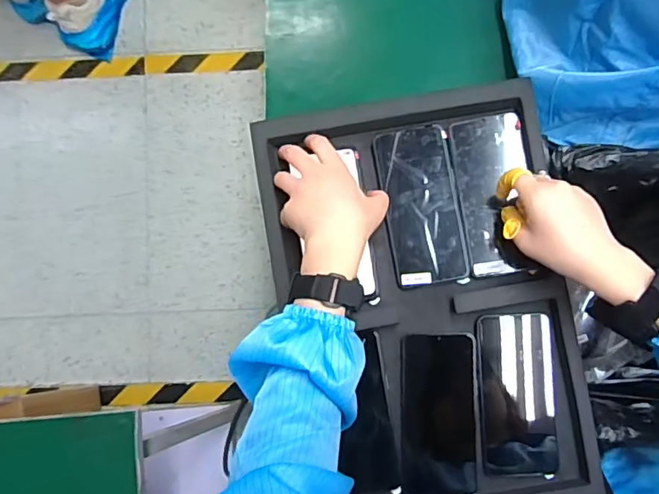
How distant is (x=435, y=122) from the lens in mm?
535

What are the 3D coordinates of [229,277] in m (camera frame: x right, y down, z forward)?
(-0.204, 0.073, 1.158)

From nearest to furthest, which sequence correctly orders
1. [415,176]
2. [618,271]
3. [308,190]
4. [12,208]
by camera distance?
[618,271]
[308,190]
[415,176]
[12,208]

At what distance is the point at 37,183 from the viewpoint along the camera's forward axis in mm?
1279

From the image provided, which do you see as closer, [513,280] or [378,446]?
[513,280]

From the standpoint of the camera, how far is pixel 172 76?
128.7 cm

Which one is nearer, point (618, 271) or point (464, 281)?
point (618, 271)

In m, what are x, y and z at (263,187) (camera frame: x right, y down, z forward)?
(-0.060, -0.056, 0.537)

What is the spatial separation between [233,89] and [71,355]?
0.687 m

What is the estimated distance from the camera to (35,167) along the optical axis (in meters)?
1.290

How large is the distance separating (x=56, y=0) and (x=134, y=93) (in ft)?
0.676

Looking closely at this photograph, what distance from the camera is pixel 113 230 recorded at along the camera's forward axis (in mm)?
1240

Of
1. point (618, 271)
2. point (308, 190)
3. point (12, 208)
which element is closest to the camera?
point (618, 271)

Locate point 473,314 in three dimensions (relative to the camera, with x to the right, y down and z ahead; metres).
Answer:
(0.151, 0.071, 0.501)

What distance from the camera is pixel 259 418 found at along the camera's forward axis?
37.9cm

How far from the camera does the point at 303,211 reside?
0.461 meters

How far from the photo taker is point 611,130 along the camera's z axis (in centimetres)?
55.4

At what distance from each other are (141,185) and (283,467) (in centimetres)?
100.8

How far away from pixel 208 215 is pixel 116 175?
234 millimetres

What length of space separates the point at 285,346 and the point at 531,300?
0.837ft

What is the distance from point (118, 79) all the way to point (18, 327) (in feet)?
1.975

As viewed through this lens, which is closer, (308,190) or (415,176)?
(308,190)

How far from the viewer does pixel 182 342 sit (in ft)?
3.796
